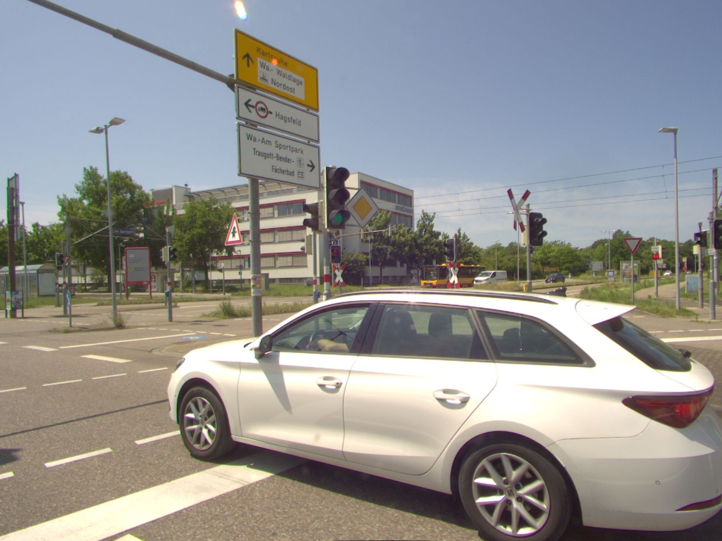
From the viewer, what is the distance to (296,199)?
57560 millimetres

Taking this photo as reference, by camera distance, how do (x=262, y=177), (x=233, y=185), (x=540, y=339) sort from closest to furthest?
(x=540, y=339), (x=262, y=177), (x=233, y=185)

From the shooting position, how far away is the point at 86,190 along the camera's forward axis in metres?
57.7

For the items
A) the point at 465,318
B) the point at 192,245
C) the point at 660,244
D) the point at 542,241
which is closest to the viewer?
the point at 465,318

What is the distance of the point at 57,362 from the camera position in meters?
9.10

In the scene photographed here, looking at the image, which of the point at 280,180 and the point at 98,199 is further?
the point at 98,199

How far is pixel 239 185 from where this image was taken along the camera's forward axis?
68286mm

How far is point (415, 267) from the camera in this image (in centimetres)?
7377

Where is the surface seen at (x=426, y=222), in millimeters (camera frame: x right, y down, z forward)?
(9997, -7032, 66887)

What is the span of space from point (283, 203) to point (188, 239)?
13.9 metres

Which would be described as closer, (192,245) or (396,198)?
(192,245)

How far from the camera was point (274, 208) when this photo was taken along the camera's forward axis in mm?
59616

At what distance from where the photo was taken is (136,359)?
366 inches

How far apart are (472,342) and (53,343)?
475 inches

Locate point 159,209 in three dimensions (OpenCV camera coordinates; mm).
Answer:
(-28912, -8432, 65733)

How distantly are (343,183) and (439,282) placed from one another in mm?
46228

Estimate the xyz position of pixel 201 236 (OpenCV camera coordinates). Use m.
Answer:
(-17.60, -3.56, 50.21)

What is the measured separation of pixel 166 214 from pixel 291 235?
789 inches

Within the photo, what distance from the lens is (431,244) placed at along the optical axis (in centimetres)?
6401

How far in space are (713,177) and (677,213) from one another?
13.0 m

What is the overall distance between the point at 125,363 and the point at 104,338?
4.70 meters

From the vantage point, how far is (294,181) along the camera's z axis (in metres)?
10.6

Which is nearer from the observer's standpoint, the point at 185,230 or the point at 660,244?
the point at 660,244
